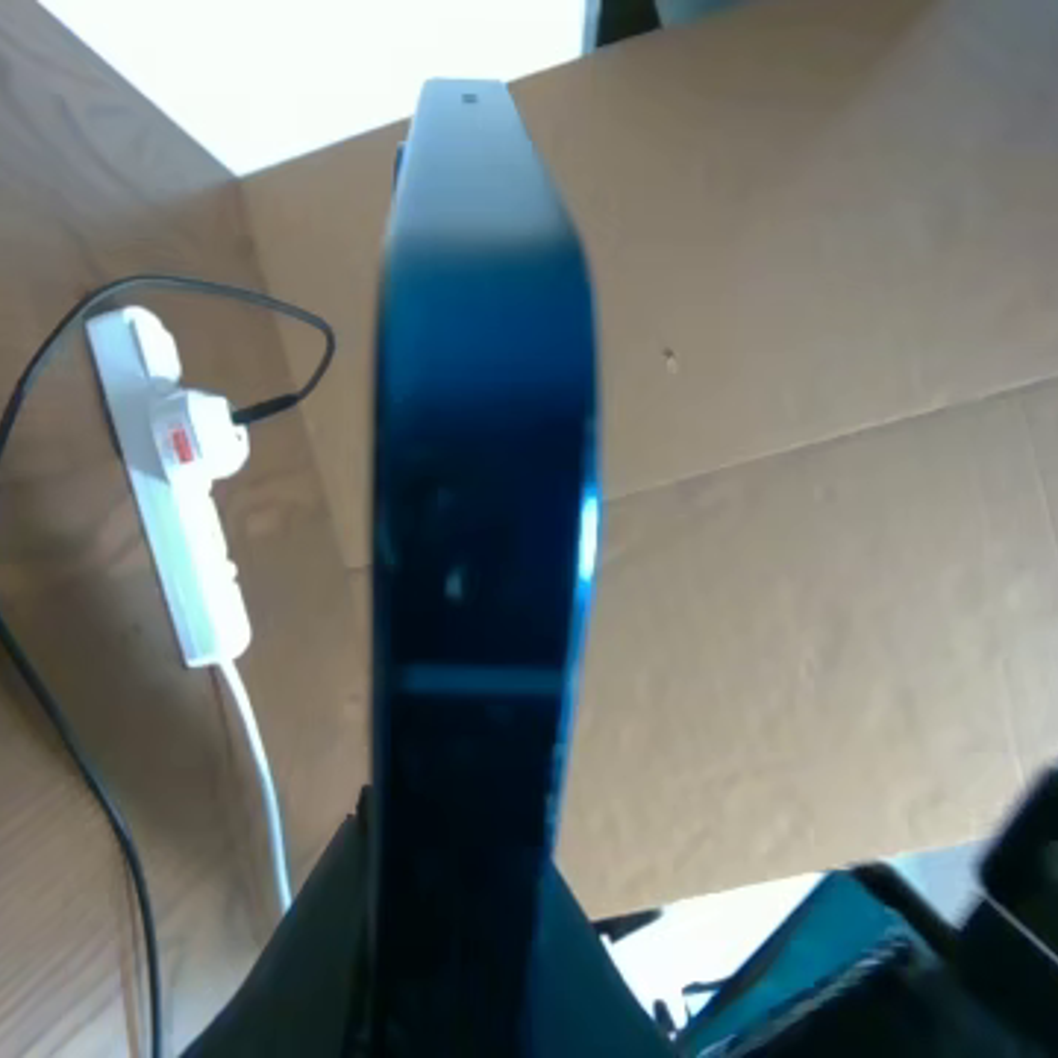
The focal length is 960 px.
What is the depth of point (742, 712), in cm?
91.7
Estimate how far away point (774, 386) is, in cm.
87.2
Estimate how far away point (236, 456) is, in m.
0.547
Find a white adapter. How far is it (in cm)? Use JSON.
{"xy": [180, 436], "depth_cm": 51.5}
